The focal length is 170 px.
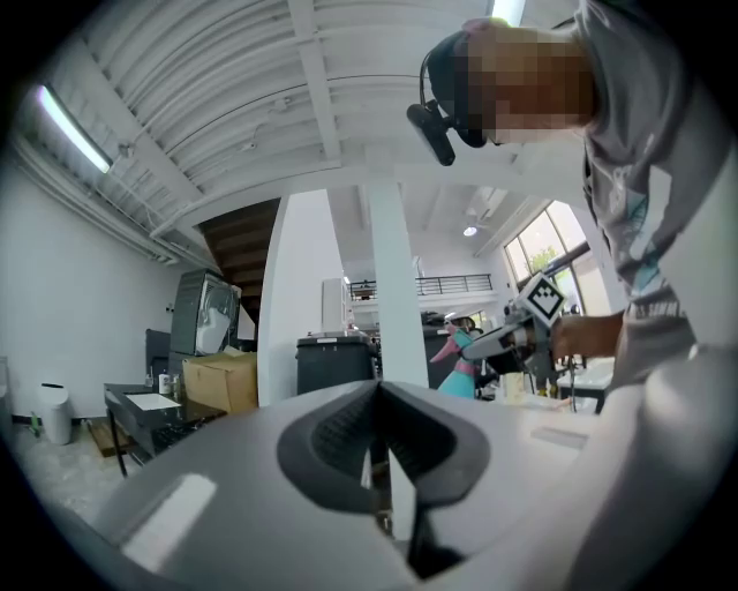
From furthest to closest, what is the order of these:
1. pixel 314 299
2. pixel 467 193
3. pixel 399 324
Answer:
1. pixel 467 193
2. pixel 314 299
3. pixel 399 324

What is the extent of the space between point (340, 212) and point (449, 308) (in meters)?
5.647

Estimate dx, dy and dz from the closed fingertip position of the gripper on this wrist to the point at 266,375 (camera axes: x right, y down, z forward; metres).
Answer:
(-0.712, 0.491, 0.896)

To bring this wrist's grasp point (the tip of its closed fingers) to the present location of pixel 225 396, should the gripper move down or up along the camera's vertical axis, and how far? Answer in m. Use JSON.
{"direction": "down", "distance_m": 0.555}

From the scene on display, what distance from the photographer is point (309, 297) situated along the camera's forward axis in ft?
6.232

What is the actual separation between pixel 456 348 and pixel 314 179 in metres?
1.702

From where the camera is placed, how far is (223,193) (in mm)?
1271

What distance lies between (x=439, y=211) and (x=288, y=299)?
622.1 cm

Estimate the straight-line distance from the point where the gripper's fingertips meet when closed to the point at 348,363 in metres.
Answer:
1.085

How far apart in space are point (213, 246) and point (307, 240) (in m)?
1.462

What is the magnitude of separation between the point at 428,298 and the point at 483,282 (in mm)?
2830

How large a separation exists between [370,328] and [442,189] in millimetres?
5353

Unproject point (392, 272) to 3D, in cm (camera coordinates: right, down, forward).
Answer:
(11.5, -12.0, 93.1)

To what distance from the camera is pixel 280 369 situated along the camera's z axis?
115.9 centimetres

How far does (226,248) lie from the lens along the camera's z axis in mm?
1935

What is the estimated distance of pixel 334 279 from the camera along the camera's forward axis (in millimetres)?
2455

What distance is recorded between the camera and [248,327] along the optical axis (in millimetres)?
2649

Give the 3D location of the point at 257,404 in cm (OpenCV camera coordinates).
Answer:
(-79.4, 76.7, 96.6)

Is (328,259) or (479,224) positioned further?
(479,224)

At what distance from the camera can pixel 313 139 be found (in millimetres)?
1200

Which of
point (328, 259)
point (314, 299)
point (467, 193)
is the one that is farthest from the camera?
point (467, 193)

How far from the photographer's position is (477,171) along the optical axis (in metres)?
1.344

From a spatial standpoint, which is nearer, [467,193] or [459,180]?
[459,180]

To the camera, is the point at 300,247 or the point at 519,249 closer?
the point at 300,247

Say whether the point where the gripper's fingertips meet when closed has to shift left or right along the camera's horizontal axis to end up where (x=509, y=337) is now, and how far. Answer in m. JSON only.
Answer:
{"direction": "right", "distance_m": 0.206}

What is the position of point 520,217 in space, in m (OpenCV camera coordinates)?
(5.567, -2.896, 4.973)

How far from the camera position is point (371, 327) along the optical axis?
250.15 inches
